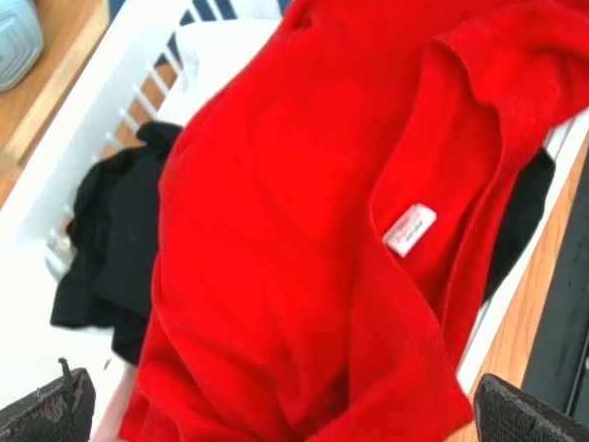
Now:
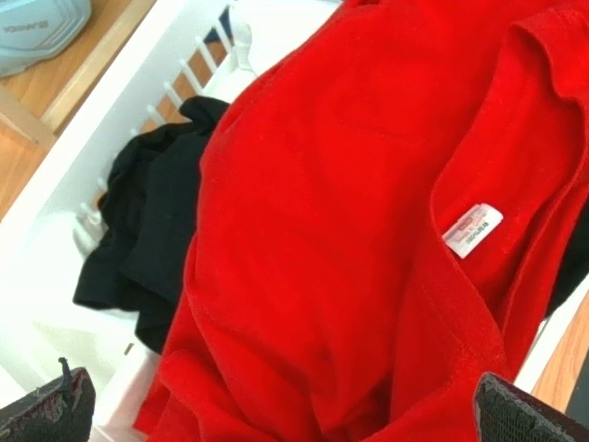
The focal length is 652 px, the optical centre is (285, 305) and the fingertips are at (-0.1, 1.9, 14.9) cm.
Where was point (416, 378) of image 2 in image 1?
[368, 368]
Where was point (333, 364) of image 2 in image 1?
[294, 362]
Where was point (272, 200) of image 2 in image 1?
[227, 216]
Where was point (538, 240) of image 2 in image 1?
[468, 234]
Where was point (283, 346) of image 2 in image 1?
[248, 349]
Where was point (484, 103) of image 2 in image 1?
[412, 112]
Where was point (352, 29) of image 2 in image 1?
[288, 51]
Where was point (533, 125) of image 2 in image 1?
[457, 130]
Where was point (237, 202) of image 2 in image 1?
[197, 220]
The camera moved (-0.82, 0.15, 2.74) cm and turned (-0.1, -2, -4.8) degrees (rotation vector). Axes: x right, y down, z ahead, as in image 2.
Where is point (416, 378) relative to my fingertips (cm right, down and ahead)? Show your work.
Same point in image 1: (368, 368)
Lens distortion: small
With the camera's turn undone = (368, 368) rotated by (0.1, 2, 4.8) degrees = (386, 375)
Shift in x = 386 - 416 = -30 px
Pixels from centre = 386 - 285 = 101 px
Depth = (focal length * move right - pixels from centre * move ahead) / shift = (652 * (-0.82) - 101 * 2.74) / (-30) = (-534.64 - 276.74) / (-30) = -811.38 / (-30) = 27.0 cm
Right of the camera = (x - centre x) * depth / focal length = (416 - 285) * 27.0 / 652 = 5.4 cm
Down from the camera = (y - centre y) * depth / focal length = (378 - 305) * 27.0 / 652 = 3.0 cm
Offset = (right, down, depth) - fingertips = (5.4, 3.0, 27.0) - (-0.1, 1.9, 14.9) = (5.5, 1.1, 12.1) cm
Between the fingers? no
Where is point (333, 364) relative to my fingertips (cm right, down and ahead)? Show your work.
Same point in image 1: (294, 362)
Lens distortion: small
With the camera's turn undone = (294, 362) rotated by (0.1, 2, 4.8) degrees = (312, 362)
Shift in x = 312 - 333 = -21 px
Pixels from centre = 312 - 285 = 27 px
Depth = (focal length * move right - pixels from centre * move ahead) / shift = (652 * (-0.82) - 27 * 2.74) / (-21) = (-534.64 - 73.98) / (-21) = -608.62 / (-21) = 29.0 cm
Right of the camera = (x - centre x) * depth / focal length = (333 - 285) * 29.0 / 652 = 2.1 cm
Down from the camera = (y - centre y) * depth / focal length = (364 - 305) * 29.0 / 652 = 2.6 cm
Offset = (right, down, depth) - fingertips = (2.1, 2.6, 29.0) - (-0.1, 1.9, 14.9) = (2.2, 0.7, 14.1) cm
Between the fingers? no
